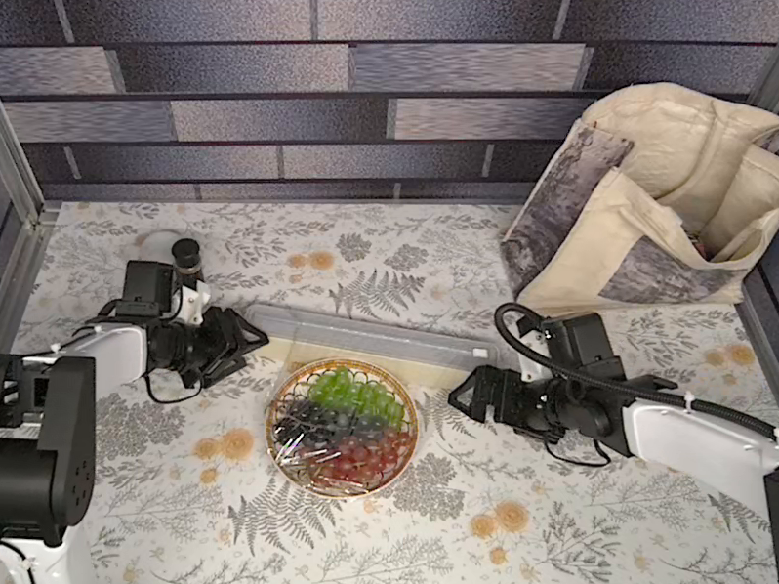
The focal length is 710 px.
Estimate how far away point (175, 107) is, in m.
1.120
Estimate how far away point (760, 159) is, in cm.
91.9
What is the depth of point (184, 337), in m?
0.869
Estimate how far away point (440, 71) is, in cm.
108.8
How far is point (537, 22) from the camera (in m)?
1.025
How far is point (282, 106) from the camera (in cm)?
113.0
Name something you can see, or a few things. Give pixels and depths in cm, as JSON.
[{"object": "beige canvas tote bag", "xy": [659, 195], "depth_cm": 109.1}]
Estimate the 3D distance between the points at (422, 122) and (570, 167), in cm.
27.8
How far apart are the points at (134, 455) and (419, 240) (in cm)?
56.1
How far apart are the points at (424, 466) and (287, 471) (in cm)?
18.2
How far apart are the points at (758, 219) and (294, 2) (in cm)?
66.8
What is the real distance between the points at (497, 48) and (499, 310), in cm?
45.2
